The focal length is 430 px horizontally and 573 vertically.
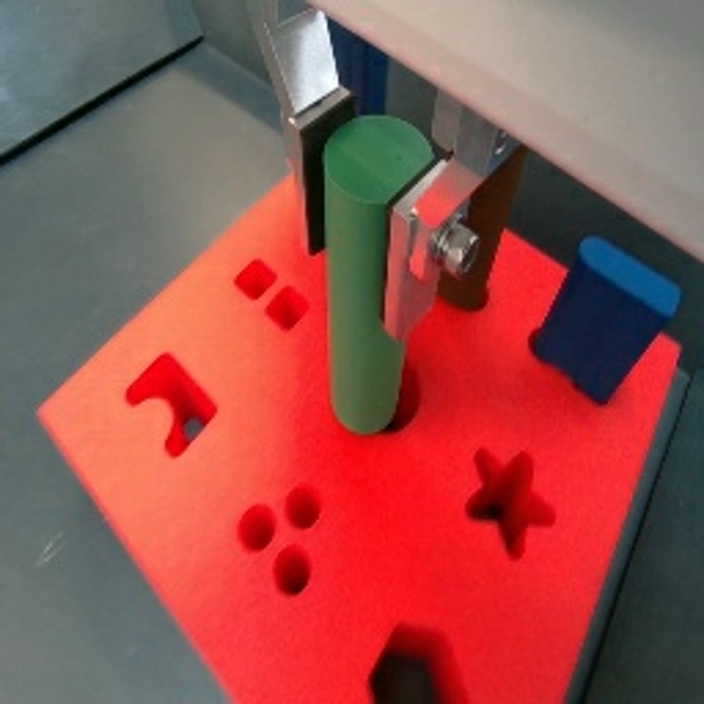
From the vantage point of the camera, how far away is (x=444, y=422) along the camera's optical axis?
0.200m

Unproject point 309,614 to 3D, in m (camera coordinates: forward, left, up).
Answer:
(0.163, 0.013, -0.075)

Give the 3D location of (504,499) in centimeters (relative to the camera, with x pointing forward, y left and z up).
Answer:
(21.5, -8.1, -5.6)

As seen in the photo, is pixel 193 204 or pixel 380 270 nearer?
pixel 380 270

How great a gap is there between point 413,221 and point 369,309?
3.8 cm

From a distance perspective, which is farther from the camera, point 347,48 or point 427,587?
point 347,48

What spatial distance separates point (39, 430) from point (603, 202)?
35.7 cm

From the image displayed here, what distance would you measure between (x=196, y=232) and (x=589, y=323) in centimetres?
26.7

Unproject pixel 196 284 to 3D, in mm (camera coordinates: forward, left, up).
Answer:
(236, 81, 28)

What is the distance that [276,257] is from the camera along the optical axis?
0.246m

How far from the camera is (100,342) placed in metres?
0.280

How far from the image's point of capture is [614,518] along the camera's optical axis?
0.593 feet

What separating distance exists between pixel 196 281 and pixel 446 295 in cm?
13.7

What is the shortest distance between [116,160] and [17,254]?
0.097 metres

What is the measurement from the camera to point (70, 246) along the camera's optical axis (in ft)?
1.049

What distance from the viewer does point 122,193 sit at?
13.62 inches

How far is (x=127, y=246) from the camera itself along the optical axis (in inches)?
12.57

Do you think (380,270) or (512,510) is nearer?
(380,270)

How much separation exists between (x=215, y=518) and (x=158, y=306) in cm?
9.8

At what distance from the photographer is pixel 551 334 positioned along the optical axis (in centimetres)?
20.4

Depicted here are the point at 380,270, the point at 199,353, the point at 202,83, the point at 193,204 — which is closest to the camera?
the point at 380,270

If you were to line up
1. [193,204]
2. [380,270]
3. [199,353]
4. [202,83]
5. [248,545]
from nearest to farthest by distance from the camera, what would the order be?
[380,270], [248,545], [199,353], [193,204], [202,83]

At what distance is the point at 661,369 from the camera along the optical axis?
215mm
